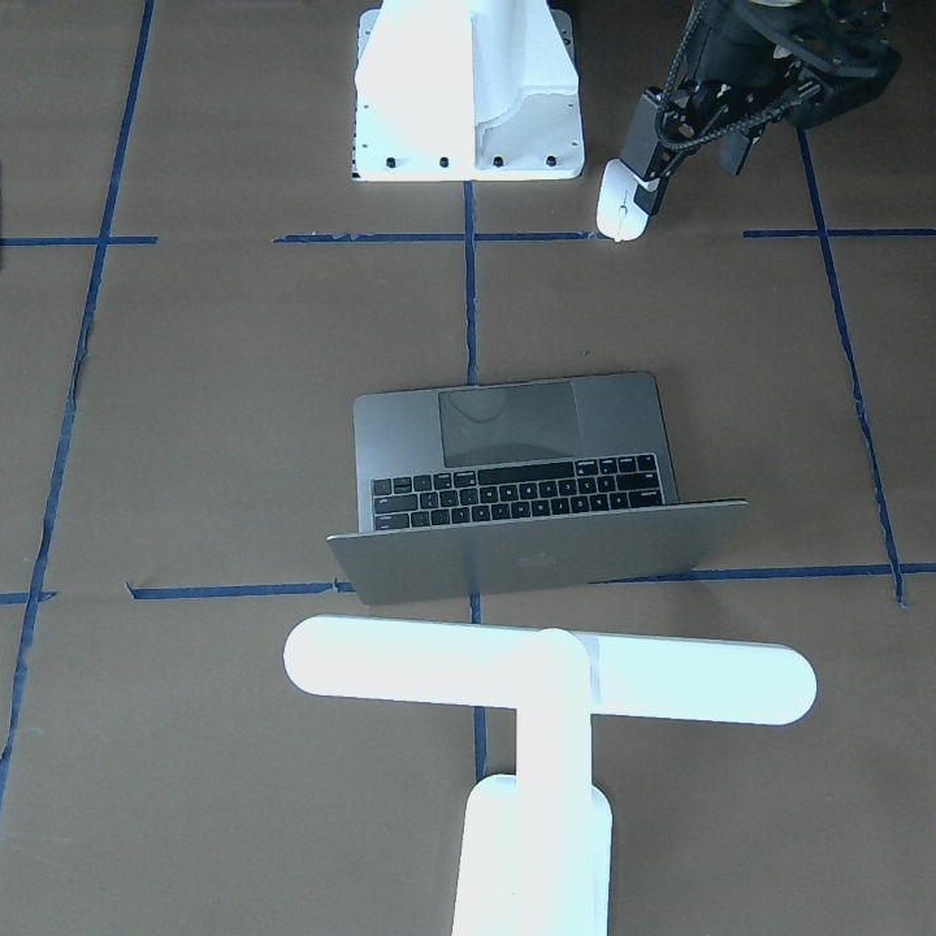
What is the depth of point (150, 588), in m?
0.818
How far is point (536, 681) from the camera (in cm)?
46.1
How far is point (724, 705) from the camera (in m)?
0.462
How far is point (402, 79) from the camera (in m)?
1.039
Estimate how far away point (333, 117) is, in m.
1.061
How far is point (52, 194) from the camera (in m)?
1.001
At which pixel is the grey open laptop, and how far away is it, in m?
(429, 507), 0.852 m
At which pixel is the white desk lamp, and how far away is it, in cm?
(534, 854), 42.2 cm
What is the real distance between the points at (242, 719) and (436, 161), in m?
0.632
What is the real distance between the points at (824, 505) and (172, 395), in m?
0.657
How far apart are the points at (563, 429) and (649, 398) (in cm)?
9.8
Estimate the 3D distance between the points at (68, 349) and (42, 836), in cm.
46.9
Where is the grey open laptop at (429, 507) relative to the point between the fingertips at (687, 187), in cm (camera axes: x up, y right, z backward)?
-25.6, -22.0, -14.7
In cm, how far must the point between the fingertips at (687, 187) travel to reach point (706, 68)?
12.4
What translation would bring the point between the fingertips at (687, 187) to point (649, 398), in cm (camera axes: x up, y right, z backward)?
-14.7, -0.3, -21.2
